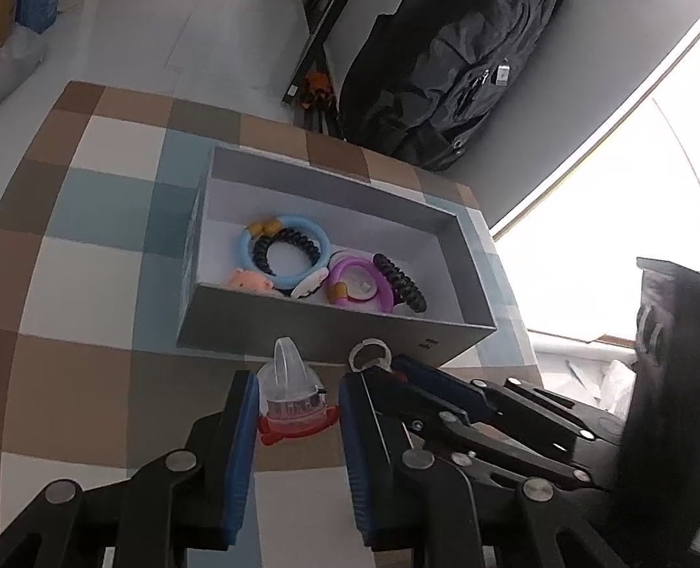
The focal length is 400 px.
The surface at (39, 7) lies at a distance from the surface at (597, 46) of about 136.7 centimeters.
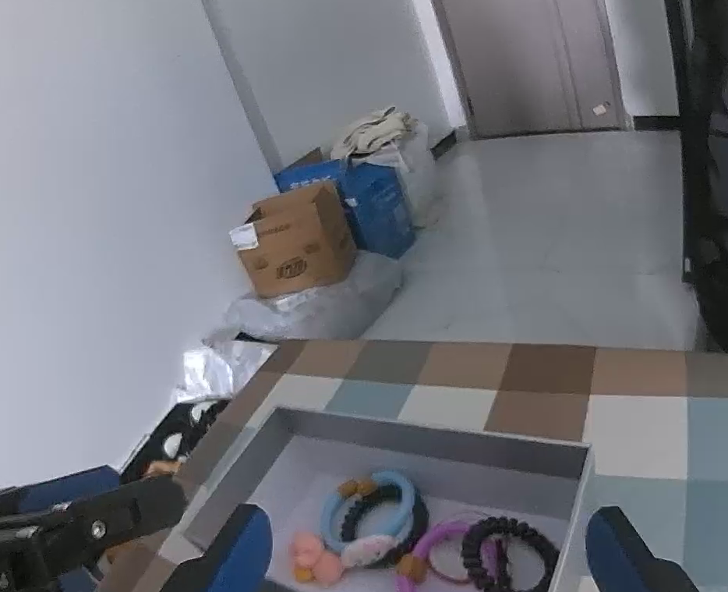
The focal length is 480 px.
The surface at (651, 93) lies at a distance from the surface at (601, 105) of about 26.6 centimeters.
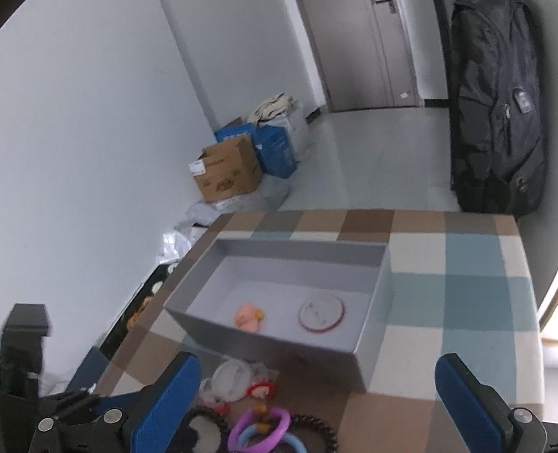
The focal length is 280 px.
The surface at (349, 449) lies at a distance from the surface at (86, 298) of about 107.1 centimeters.
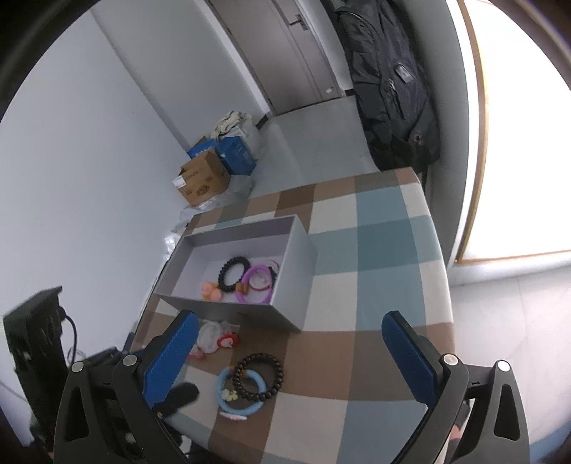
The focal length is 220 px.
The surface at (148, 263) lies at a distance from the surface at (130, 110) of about 90.2 centimeters.
